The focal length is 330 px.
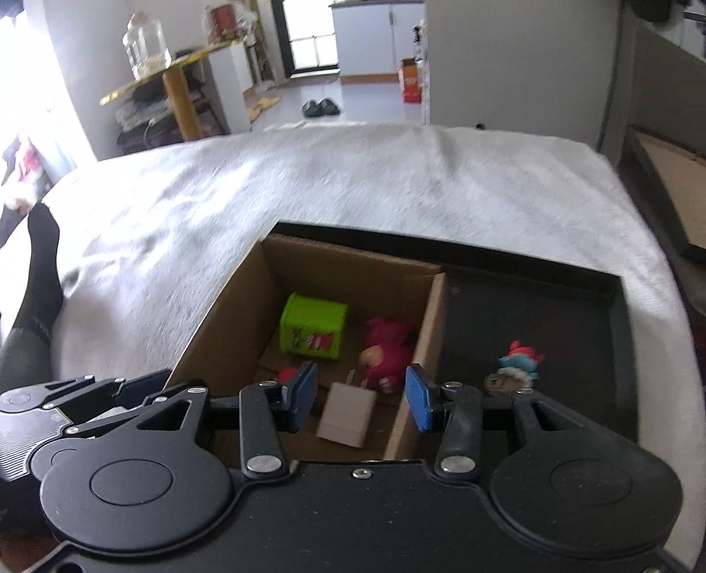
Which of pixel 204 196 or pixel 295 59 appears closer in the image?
pixel 204 196

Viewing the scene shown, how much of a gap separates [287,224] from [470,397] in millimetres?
339

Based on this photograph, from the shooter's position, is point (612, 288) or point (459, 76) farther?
point (459, 76)

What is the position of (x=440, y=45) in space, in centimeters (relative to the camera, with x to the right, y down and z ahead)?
(35.8, -110.8, 114.3)

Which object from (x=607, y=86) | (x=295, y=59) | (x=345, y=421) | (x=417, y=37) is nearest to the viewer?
(x=345, y=421)

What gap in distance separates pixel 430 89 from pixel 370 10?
135.8cm

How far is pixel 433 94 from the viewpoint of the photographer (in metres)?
1.35

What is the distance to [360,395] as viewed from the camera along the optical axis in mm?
245

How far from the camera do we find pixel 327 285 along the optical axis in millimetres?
278

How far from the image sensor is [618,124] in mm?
1047

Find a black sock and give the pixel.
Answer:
(37, 273)

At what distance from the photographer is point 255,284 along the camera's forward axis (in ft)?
0.89

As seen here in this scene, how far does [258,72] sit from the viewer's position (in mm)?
2623

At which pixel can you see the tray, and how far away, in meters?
(530, 309), 0.310 meters

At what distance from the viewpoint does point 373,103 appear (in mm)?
2020

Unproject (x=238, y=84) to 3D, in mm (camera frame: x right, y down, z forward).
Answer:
(-746, -1251, 1606)

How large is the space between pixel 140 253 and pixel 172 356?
0.827 feet

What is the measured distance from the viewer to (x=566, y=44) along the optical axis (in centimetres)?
93.8

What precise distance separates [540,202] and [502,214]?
76 millimetres
